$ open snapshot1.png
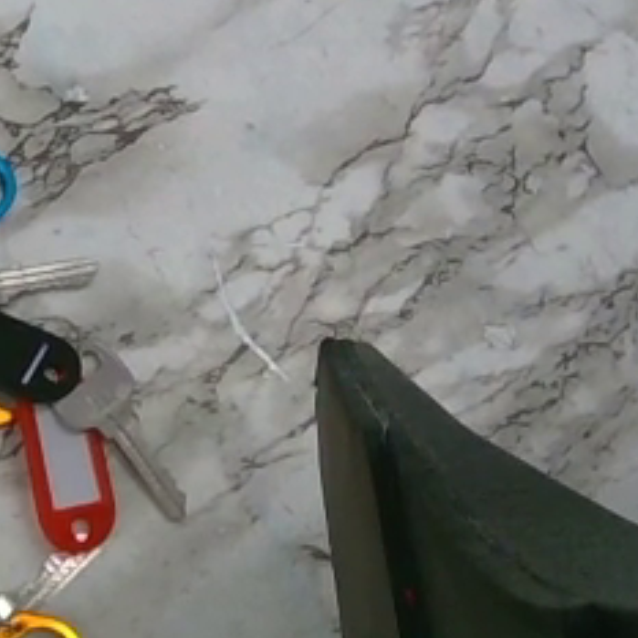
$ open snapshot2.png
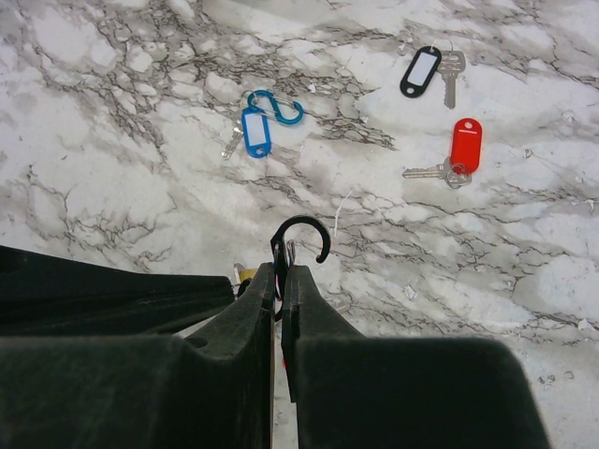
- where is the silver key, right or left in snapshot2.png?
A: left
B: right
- B: right
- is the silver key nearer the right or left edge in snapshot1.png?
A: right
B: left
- B: left
